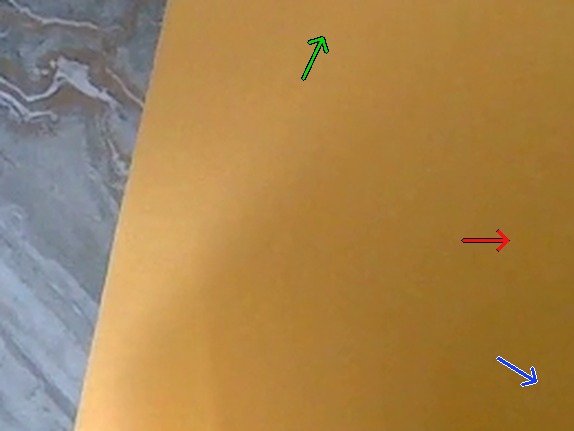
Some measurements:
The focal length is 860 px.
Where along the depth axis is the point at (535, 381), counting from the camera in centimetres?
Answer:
7.9
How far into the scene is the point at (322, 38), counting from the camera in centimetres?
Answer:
8.8
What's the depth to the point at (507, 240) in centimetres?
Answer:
7.8
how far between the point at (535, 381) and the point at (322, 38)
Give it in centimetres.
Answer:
4.0
